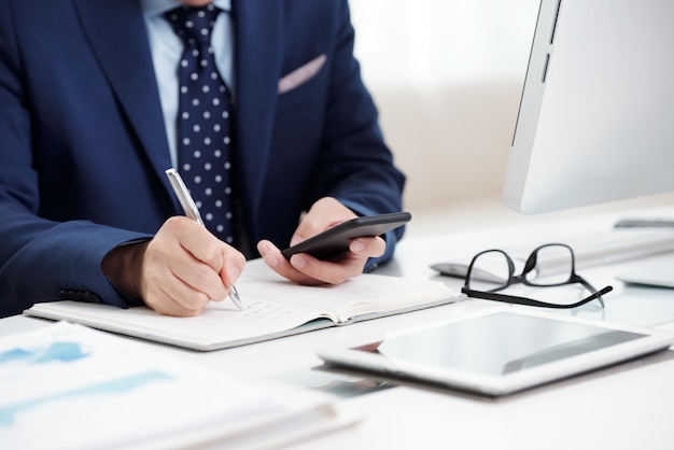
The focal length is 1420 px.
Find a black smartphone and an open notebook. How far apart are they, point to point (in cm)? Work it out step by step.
Black smartphone: pixel (346, 234), depth ≈ 126.1 cm
Open notebook: pixel (261, 311), depth ≈ 118.7 cm
Gap across the image ≈ 9.6 cm
Depth gap = 126.1 - 118.7 = 7.4 cm
Straight-line distance = sqrt(gap across the image^2 + depth gap^2) = sqrt(9.6^2 + 7.4^2) = 12.1 cm
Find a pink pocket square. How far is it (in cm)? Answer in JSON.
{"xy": [302, 74], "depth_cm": 174.0}
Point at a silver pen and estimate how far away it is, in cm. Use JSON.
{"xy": [195, 216], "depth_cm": 121.4}
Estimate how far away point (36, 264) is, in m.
1.303
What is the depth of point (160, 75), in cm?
164.4
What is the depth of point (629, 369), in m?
0.999
